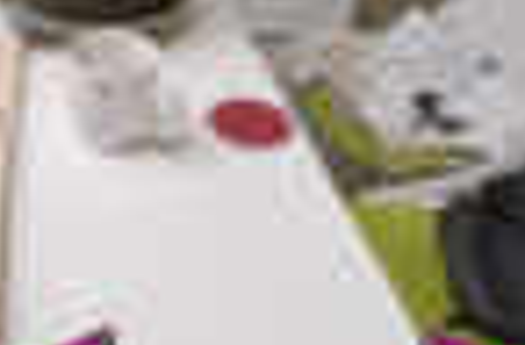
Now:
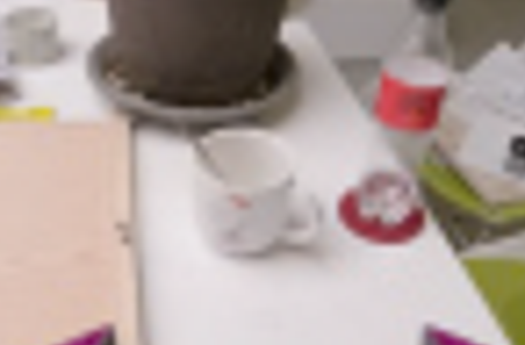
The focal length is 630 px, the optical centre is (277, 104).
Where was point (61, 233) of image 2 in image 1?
out of view
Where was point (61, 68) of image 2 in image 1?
out of view
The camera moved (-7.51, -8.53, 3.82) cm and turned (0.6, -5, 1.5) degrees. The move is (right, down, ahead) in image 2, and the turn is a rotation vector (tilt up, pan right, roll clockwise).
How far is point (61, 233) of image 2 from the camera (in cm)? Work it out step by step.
Same point in image 1: out of view, so can't triangulate
Depth ≈ 55.4 cm
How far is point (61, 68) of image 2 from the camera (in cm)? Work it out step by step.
Same point in image 1: out of view, so can't triangulate
Depth ≈ 82.6 cm
